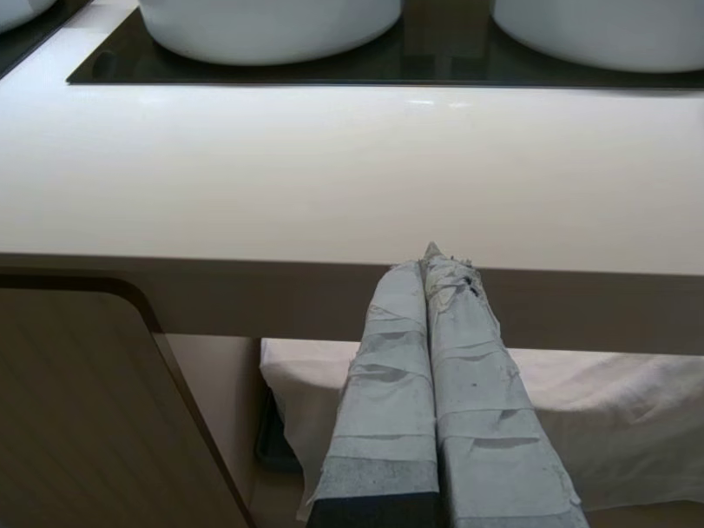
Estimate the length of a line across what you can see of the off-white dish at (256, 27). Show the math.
True span ≈ 27.7 cm
Edge pixels: (147, 27), (390, 27)
Span in pixels = 390 − 147 = 243 px
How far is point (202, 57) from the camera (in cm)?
60.6
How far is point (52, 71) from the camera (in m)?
0.618
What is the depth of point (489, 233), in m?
0.408
